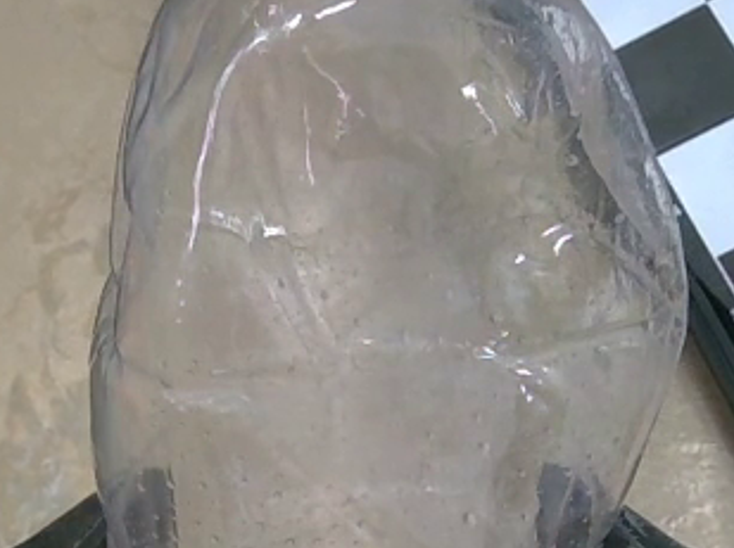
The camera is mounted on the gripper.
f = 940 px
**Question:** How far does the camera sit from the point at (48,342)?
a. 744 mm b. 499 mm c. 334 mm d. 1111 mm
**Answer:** c. 334 mm

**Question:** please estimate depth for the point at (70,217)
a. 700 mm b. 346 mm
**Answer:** b. 346 mm

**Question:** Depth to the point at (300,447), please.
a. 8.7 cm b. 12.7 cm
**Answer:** a. 8.7 cm

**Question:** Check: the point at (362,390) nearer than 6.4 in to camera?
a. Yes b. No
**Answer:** a. Yes

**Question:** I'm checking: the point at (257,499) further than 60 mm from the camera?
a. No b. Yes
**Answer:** b. Yes

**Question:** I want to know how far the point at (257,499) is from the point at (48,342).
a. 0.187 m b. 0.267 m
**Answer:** b. 0.267 m

